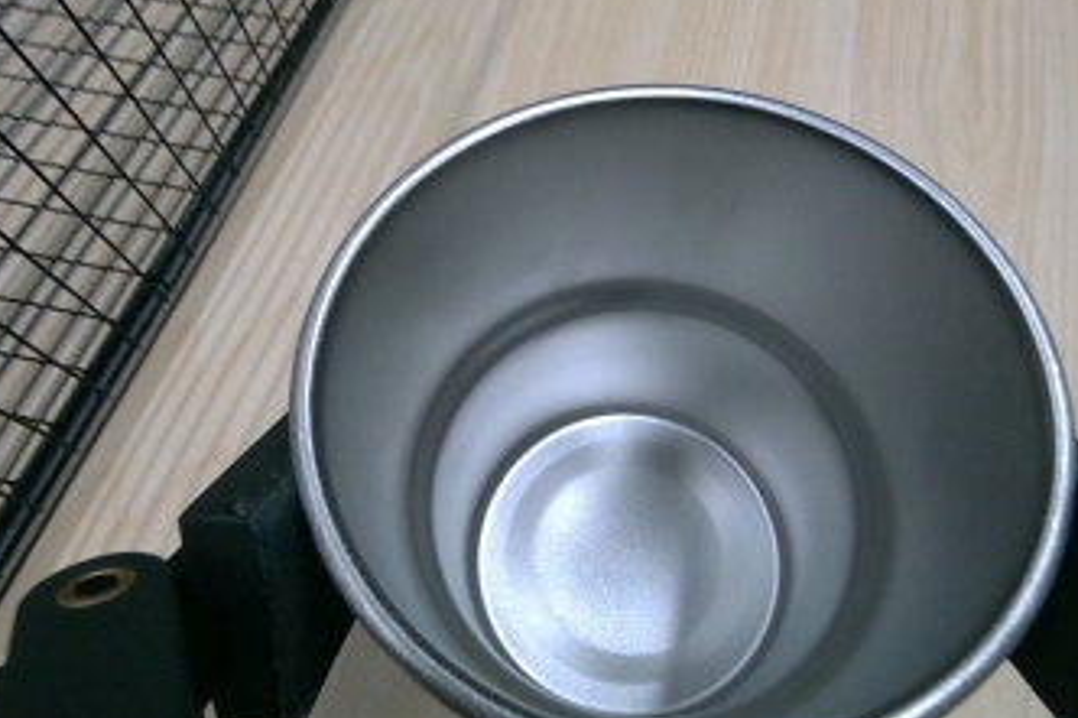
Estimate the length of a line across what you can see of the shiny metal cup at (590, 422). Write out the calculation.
Physical span ≈ 6.7 cm
Edge pixels: (293, 422), (1069, 422)
Span in the image = 1069 - 293 = 776 px
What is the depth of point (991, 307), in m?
0.068
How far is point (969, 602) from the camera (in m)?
0.063
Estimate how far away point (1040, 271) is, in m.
0.182
